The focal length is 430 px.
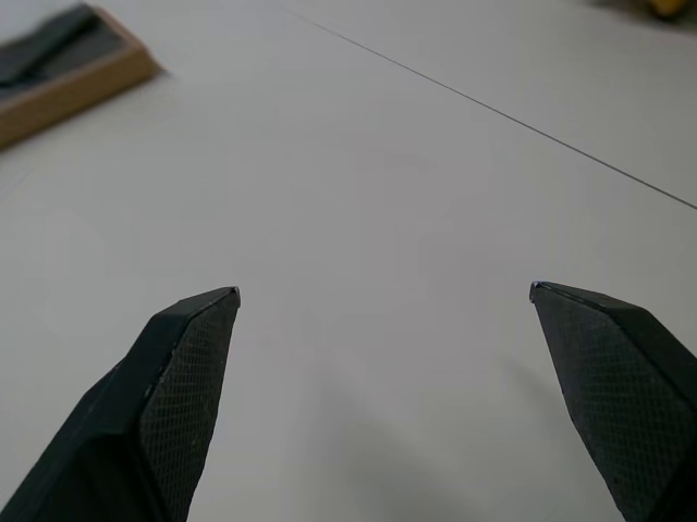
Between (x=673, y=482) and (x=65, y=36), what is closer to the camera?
(x=673, y=482)

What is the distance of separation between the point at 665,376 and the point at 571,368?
26 millimetres

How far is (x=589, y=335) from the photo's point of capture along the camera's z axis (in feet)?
0.259

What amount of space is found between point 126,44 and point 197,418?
1.123 feet

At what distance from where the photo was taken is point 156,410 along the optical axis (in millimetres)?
61

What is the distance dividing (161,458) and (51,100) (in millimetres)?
330

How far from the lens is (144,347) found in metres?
0.066

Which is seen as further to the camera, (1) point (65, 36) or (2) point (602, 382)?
(1) point (65, 36)

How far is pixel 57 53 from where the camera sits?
1.080ft

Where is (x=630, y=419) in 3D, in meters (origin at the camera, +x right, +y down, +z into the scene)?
(0.045, 0.025, 0.067)

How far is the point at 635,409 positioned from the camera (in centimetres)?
6.6

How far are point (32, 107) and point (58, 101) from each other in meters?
0.017

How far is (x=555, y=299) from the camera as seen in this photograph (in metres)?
0.093

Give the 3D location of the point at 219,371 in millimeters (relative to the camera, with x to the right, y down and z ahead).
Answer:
(-25, 23, 88)

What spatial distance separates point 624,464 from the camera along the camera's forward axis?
6.9 cm

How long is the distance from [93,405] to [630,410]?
8.0 centimetres

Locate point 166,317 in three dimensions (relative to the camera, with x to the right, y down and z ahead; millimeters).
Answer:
(-31, 10, 74)

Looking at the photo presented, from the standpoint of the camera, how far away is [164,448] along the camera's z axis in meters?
0.063

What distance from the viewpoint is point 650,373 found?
0.063 m
